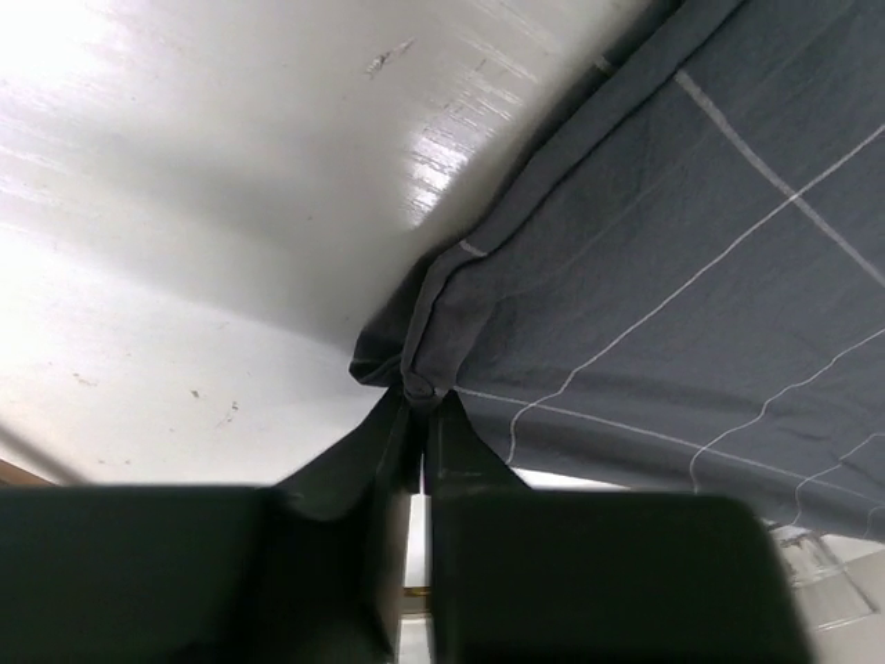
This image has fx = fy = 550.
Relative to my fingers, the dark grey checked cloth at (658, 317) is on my right.
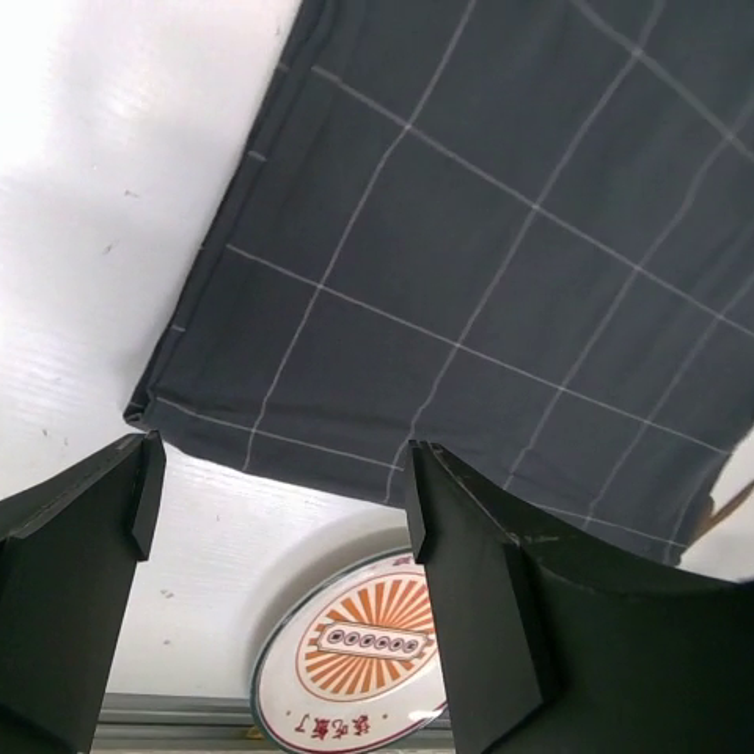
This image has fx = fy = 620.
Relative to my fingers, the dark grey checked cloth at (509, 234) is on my right.
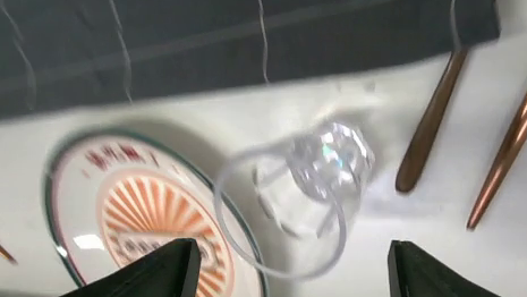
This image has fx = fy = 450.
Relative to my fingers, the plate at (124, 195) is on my left.
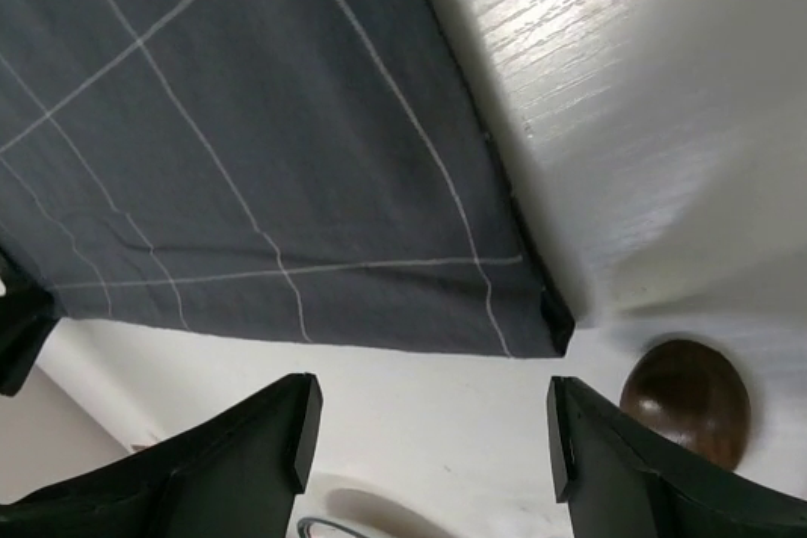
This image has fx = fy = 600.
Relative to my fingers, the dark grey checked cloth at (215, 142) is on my left.
